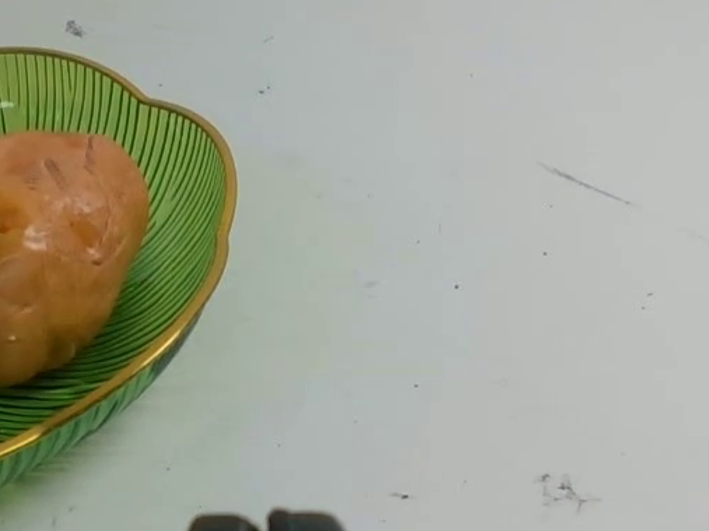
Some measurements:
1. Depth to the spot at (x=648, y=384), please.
37 cm
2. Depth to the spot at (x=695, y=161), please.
47 cm
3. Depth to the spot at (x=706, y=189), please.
45 cm
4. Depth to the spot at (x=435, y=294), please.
40 cm
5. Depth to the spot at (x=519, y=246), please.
43 cm
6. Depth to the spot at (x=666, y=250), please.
42 cm
